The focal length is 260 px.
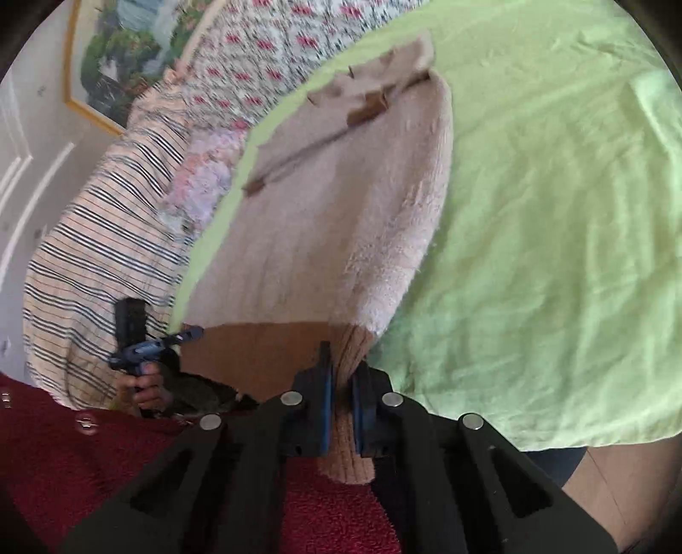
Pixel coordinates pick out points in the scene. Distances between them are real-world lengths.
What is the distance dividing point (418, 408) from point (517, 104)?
20.6 cm

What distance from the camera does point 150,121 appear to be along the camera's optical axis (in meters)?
0.640

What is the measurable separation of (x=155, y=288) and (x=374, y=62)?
2.589 ft

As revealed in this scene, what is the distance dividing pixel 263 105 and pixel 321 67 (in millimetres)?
247

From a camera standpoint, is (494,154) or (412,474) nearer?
(412,474)

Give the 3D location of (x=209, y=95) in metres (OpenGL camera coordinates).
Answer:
(-0.426, 0.613, -0.624)

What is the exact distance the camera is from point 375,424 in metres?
0.073

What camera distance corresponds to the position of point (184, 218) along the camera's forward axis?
2.450ft

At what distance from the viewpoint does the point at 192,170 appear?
2.373 feet

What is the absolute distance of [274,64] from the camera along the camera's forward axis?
51.0 centimetres

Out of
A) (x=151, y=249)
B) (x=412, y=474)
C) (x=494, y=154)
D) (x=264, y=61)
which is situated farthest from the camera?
(x=151, y=249)

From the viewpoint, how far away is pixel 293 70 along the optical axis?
0.535 meters

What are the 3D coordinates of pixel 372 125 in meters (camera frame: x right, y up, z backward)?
(0.037, 0.168, -0.246)

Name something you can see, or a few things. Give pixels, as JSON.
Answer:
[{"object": "striped pillow", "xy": [107, 256]}, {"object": "sweater", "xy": [341, 192]}]

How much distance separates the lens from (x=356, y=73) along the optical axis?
0.396 meters

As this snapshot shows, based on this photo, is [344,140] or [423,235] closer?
[423,235]

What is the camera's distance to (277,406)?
7.5 cm

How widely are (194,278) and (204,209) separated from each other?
0.291 metres
